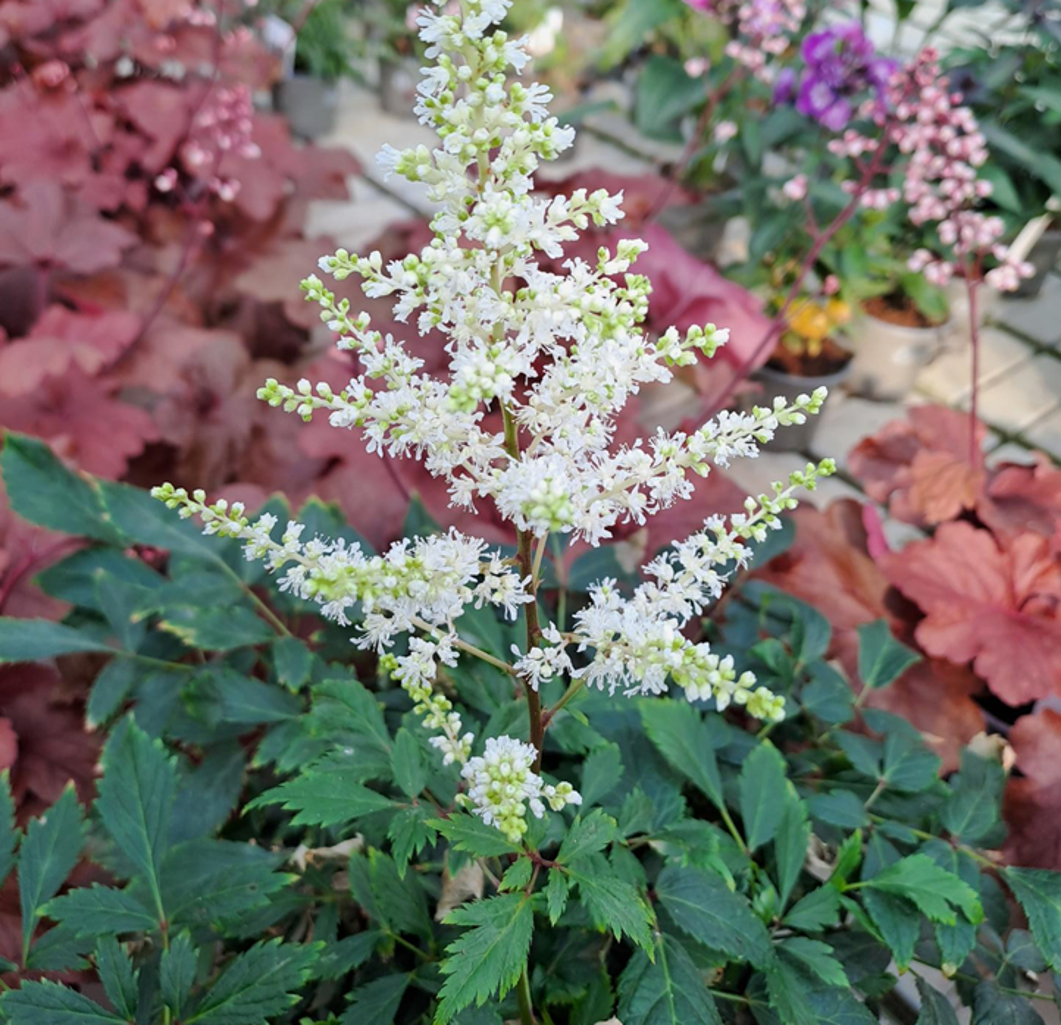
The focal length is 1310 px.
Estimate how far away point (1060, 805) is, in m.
0.573
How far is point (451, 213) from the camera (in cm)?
43.9
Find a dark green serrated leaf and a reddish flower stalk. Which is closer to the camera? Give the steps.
Dark green serrated leaf: at (138, 801), depth ≈ 52.0 cm
Reddish flower stalk: at (807, 266), depth ≈ 71.0 cm
Comparison: 52.0 < 71.0
Closer to the camera: dark green serrated leaf
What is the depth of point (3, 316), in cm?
78.4
